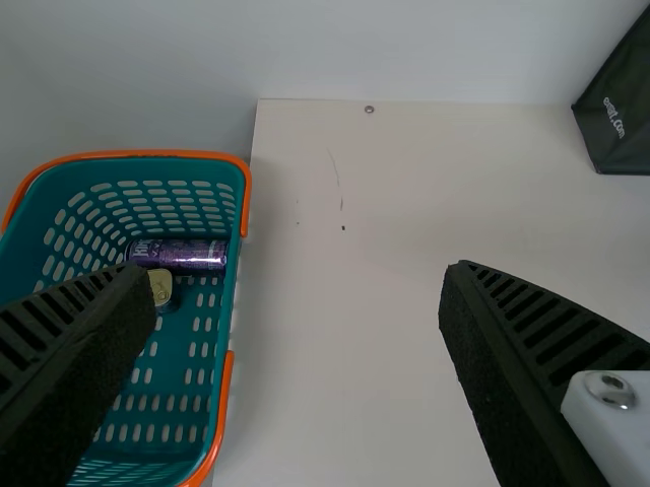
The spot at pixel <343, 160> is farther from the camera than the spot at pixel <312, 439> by 15.9 centimetres.
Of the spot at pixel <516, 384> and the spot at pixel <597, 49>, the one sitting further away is the spot at pixel <597, 49>.
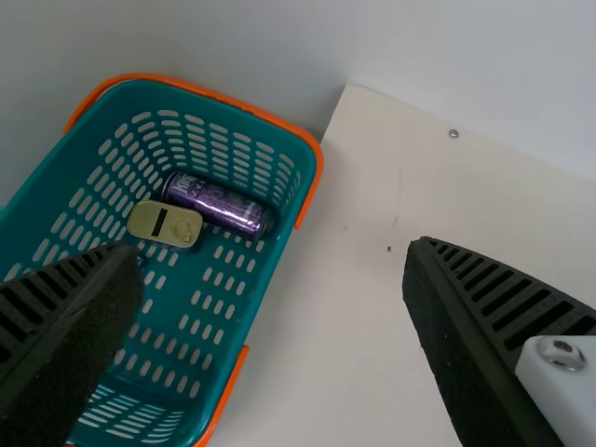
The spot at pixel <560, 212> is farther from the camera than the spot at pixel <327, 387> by 11.9 centimetres.
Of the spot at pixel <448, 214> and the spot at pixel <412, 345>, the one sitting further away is the spot at pixel <448, 214>.
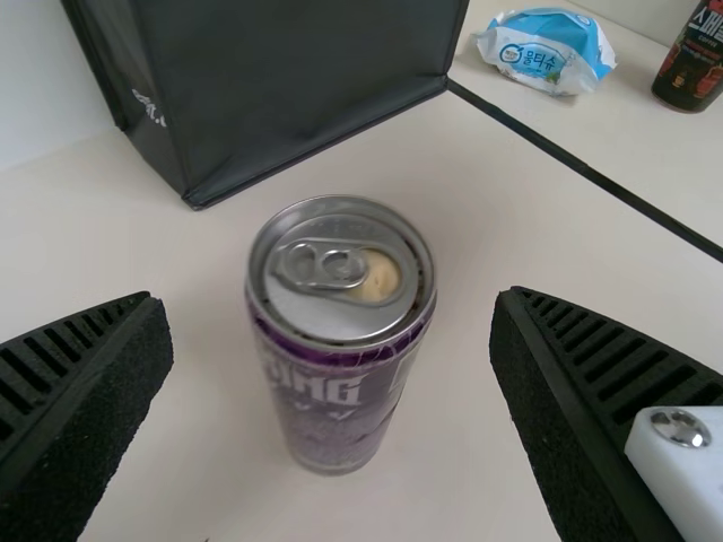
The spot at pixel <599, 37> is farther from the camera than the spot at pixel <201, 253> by 12.8 centimetres.
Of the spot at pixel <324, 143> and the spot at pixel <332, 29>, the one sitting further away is the spot at pixel <324, 143>.
